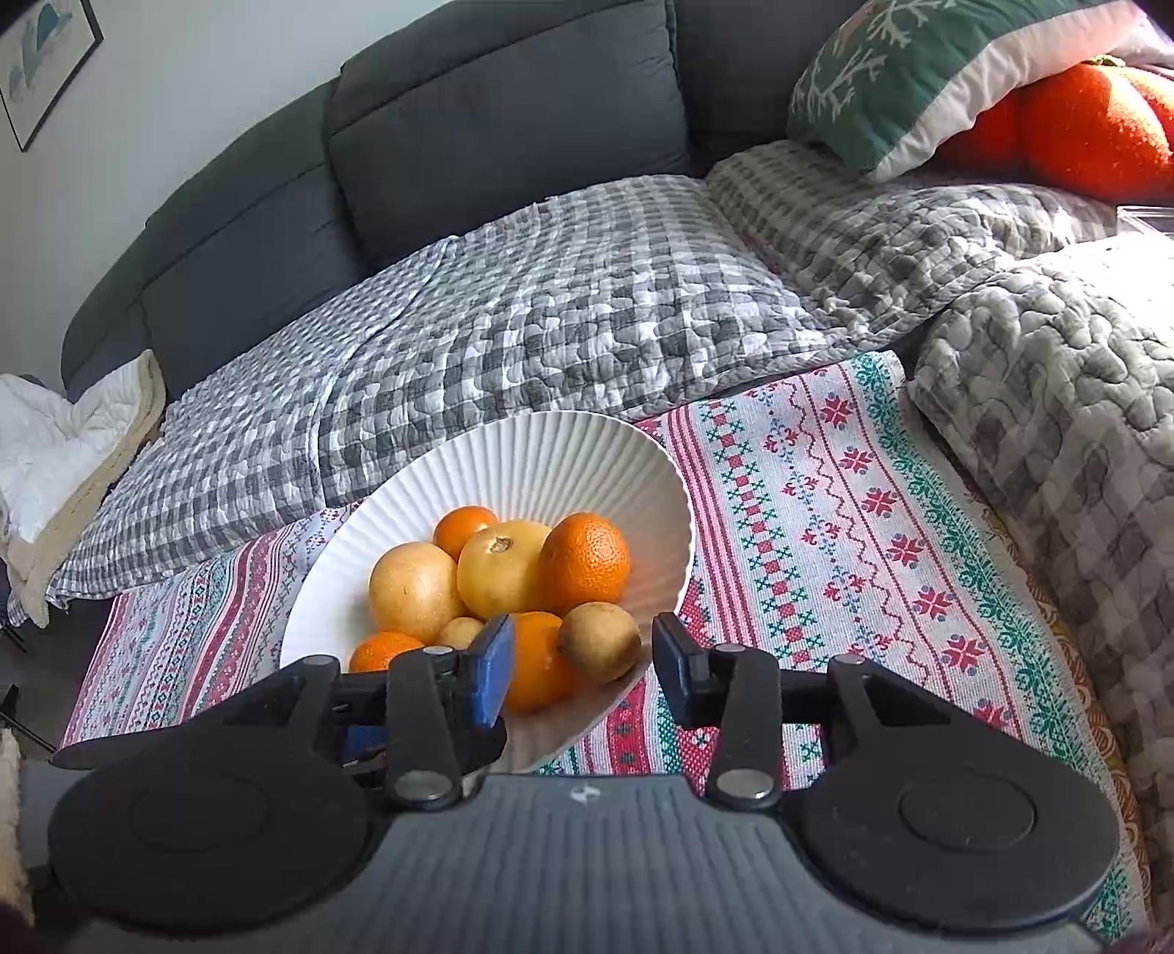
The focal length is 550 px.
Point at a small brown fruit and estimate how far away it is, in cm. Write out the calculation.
Location: (600, 643)
Edges: (583, 604), (619, 677)
Apparent span = √((619 − 583)² + (677 − 604)²) = 81 px
Actual span ≈ 2.6 cm
Depth = focal length × actual span ÷ apparent span = 550 × 2.6 ÷ 81 = 17.7 cm
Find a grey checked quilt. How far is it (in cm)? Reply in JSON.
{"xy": [551, 309], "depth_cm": 36.0}
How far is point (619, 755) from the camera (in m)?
0.181
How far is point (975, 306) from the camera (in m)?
0.206
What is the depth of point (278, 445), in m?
0.396
